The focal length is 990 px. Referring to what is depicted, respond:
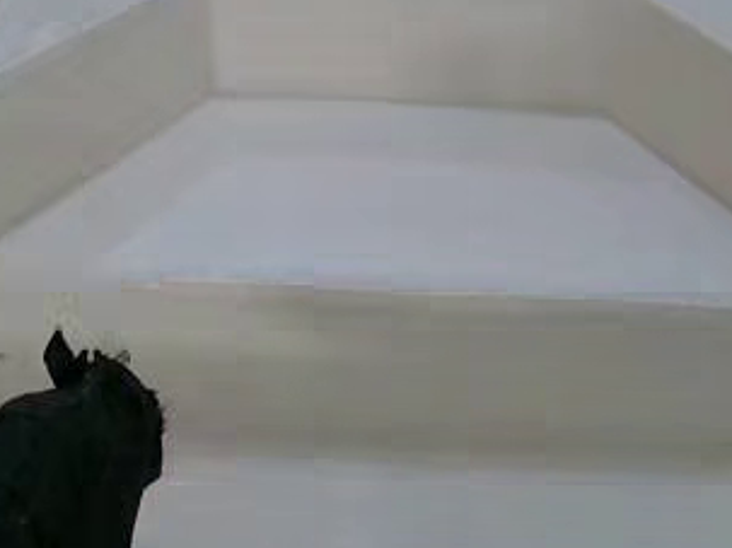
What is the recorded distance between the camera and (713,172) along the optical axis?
0.671 feet

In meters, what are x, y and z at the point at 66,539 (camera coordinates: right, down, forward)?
(-0.023, 0.021, 0.076)

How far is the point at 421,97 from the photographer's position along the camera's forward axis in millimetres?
227

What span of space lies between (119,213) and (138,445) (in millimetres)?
100

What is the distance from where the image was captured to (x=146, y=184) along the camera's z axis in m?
0.20

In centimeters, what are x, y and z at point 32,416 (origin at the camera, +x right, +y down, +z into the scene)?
(-2.7, 1.2, 8.2)

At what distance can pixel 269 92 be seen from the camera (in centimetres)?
22.5

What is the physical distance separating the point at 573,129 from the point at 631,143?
0.01 metres

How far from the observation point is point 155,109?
0.693ft

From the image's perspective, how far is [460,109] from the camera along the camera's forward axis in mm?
224

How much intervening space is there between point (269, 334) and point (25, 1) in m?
0.16

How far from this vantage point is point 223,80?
223mm

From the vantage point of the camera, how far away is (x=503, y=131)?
21.8 centimetres

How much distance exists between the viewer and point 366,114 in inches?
8.73

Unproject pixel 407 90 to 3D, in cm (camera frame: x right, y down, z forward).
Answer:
(1.0, -4.2, 22.6)
